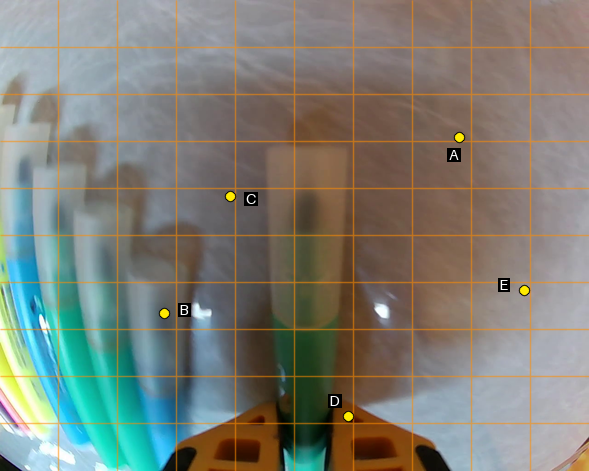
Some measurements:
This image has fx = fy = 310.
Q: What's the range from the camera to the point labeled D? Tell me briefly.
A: That's 7.8 cm.
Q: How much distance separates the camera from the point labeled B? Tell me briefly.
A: Maybe 6.7 cm.
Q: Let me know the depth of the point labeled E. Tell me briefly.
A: 8.2 cm from the camera.
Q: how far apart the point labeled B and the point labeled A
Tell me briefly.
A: Just about 8.3 cm.
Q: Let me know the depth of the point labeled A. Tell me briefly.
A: Somewhere near 6.4 cm.
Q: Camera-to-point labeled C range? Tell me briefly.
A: Depth: 6.7 cm.
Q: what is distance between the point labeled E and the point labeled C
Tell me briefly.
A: It's about 9.6 cm.
